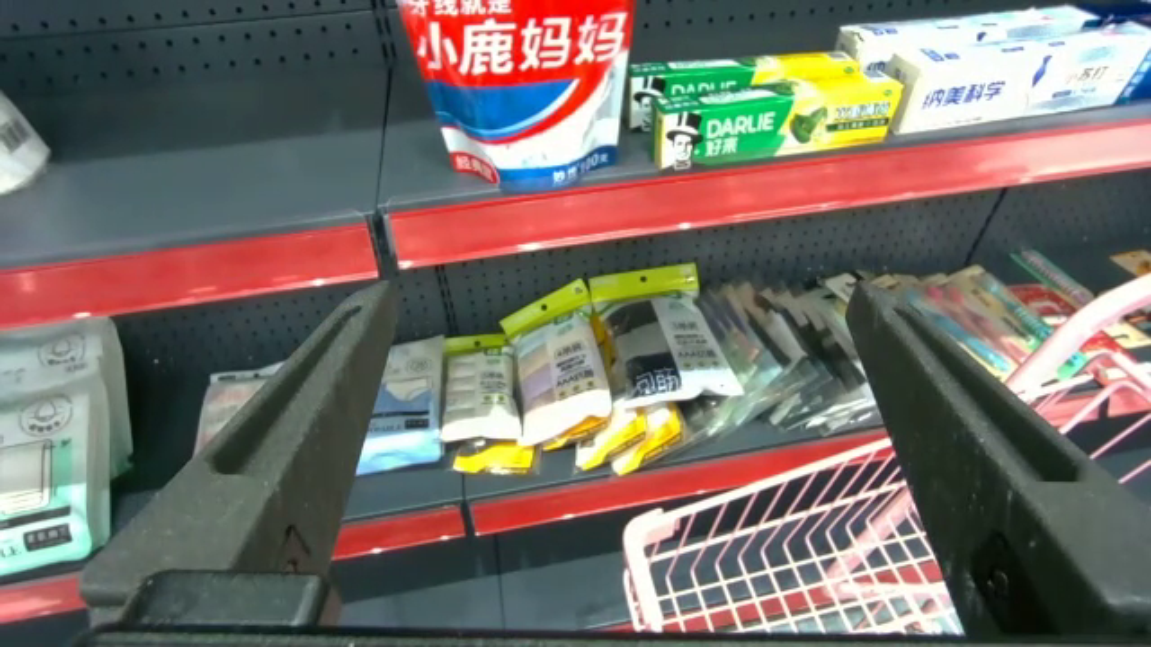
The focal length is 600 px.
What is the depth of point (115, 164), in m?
0.49
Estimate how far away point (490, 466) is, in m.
0.76
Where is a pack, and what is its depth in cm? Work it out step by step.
Pixel: (522, 60)
Edge pixels: (428, 96), (623, 96)
Apparent size = 623 − 428 = 195 px
True size ≈ 13.1 cm
Distance = focal length × true size / apparent size = 600 × 13.1 / 195 = 40.3 cm
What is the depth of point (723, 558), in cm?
92.2
